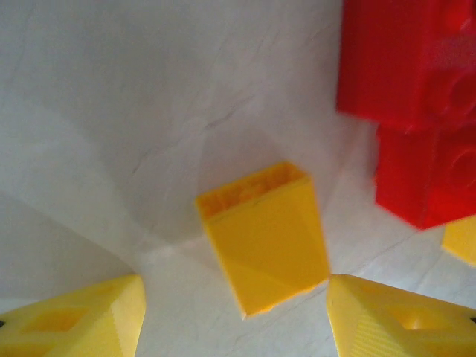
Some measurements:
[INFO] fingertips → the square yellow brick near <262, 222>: 2.9 centimeters
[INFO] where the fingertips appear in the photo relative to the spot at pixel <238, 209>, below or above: below
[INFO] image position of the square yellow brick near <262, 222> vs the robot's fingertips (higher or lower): higher
